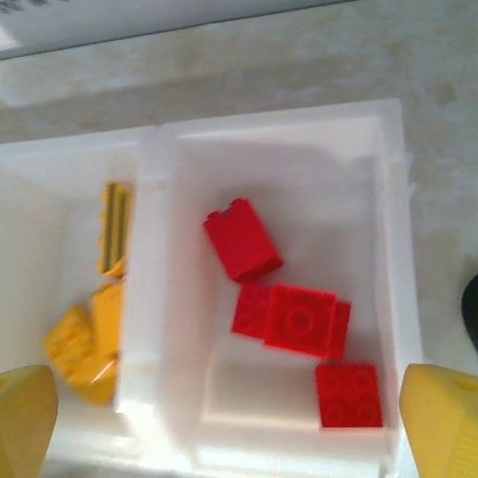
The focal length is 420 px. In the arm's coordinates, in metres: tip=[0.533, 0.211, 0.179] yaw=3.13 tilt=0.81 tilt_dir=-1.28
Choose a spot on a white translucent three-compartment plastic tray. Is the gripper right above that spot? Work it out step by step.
White translucent three-compartment plastic tray: pixel (145, 287)
Going straight down, the gripper lands at: (311, 371)
Error right in the image ~ -0.066 m
Error up in the image ~ 0.040 m
Image right, in the arm's axes = (cos(yaw), sin(yaw)) = (cos(3.13), sin(3.13)) = (-1.000, 0.012)
Image up, in the arm's axes = (-sin(yaw), cos(yaw)) = (-0.012, -1.000)
Move = error right * image right + error up * image up = -0.066 * (-1.000, 0.012) + 0.040 * (-0.012, -1.000) = (0.066, -0.041) m
Target = tip + move = (0.533, 0.211) + (0.066, -0.041) = (0.599, 0.170) m
Length of the move = sqrt(0.066**2 + (-0.041)**2) = 0.078 m
Lined up (within 0.02 m)? 0.078 >= 0.02, so no
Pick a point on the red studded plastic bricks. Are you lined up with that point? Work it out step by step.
Red studded plastic bricks: pixel (300, 320)
Going straight down, the gripper lands at: (311, 371)
Error right in the image ~ 0.002 m
Error up in the image ~ 0.025 m
Image right, in the arm's axes = (cos(yaw), sin(yaw)) = (cos(3.13), sin(3.13)) = (-1.000, 0.012)
Image up, in the arm's axes = (-sin(yaw), cos(yaw)) = (-0.012, -1.000)
Move = error right * image right + error up * image up = 0.002 * (-1.000, 0.012) + 0.025 * (-0.012, -1.000) = (-0.002, -0.025) m
Target = tip + move = (0.533, 0.211) + (-0.002, -0.025) = (0.531, 0.186) m
Length of the move = sqrt((-0.002)**2 + (-0.025)**2) = 0.025 m
Lined up (within 0.02 m)? 0.025 >= 0.02, so no
